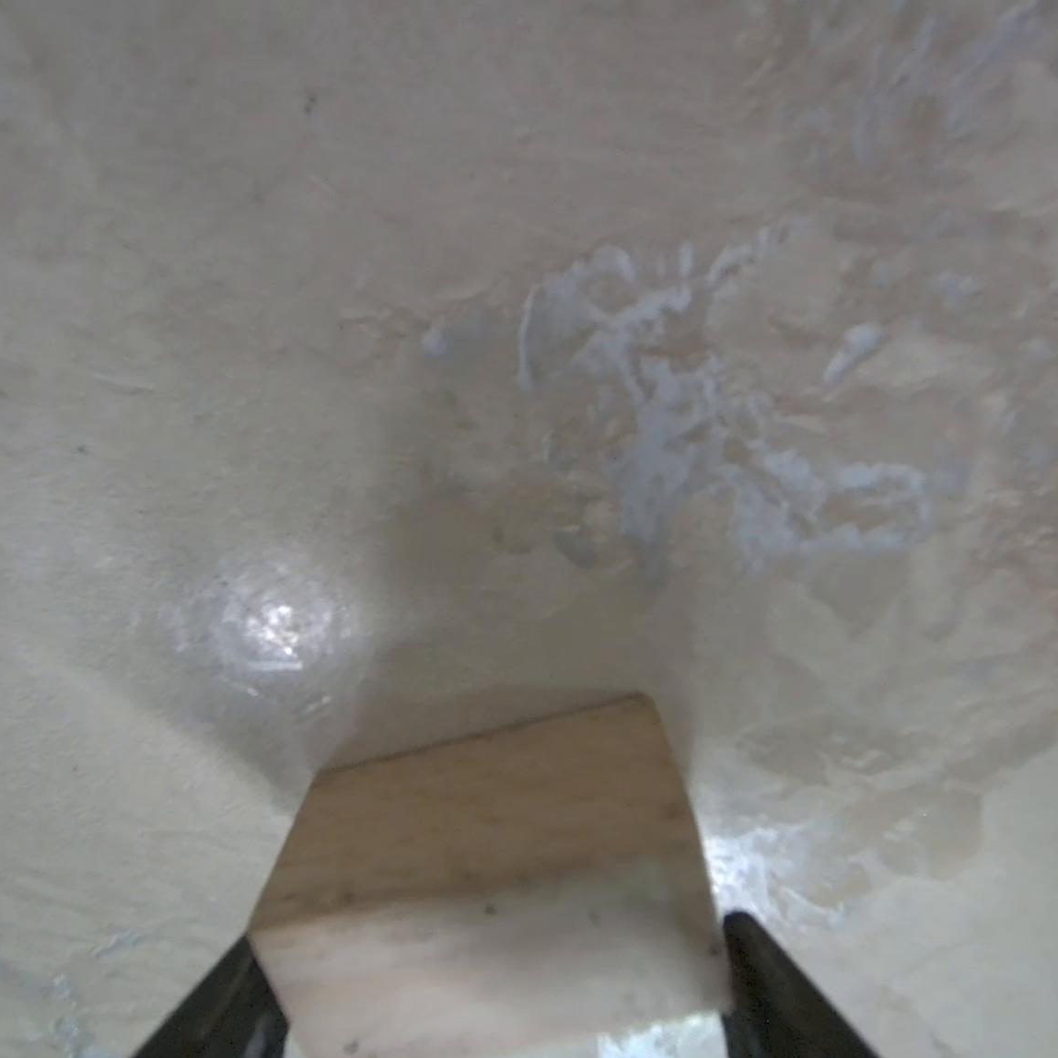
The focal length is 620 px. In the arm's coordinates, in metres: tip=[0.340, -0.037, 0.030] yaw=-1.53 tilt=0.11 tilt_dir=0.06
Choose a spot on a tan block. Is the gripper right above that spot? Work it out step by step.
Tan block: pixel (481, 841)
Where the gripper would land: (502, 891)
Gap right in the image ≈ -0.003 m
Gap up in the image ≈ 0.016 m
Image right, in the arm's axes = (cos(yaw), sin(yaw)) = (cos(-1.53), sin(-1.53)) = (0.041, -0.999)
Image up, in the arm's axes = (-sin(yaw), cos(yaw)) = (0.999, 0.041)
Move = gap right · image right + gap up · image up = -0.003 · (0.041, -0.999) + 0.016 · (0.999, 0.041) = (0.016, 0.004) m
Goal = tip + move = (0.340, -0.037) + (0.016, 0.004) = (0.356, -0.033) m
Distance to move = √(0.016² + 0.004²) = 0.016 m
Lined up (within 0.02 m)? 0.016 < 0.02, so yes
